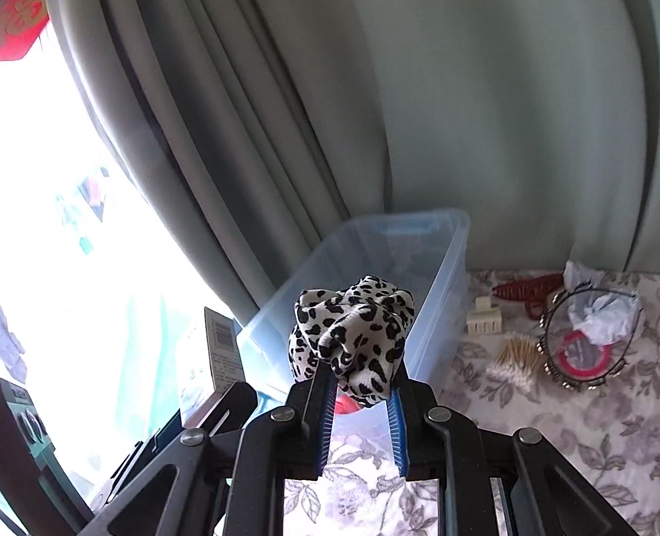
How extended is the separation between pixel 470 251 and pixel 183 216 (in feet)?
1.269

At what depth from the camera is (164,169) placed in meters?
0.280

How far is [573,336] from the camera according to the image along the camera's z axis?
281mm

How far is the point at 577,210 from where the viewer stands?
27.2cm

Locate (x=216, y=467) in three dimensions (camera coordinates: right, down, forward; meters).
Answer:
(-0.031, 0.053, 0.063)

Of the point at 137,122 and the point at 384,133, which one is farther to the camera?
the point at 384,133

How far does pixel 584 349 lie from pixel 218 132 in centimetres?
53.5

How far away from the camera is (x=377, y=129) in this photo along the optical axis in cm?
35.1

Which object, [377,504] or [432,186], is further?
[432,186]

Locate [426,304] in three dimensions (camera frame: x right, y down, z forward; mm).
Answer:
(87, 33, 264)

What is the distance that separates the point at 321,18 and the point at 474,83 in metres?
0.197

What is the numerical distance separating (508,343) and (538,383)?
0.074 meters

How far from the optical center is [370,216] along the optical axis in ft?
1.430

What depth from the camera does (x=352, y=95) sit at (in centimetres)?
33.1

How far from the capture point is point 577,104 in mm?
195

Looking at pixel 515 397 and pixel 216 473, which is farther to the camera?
pixel 515 397

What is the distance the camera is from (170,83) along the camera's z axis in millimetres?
278
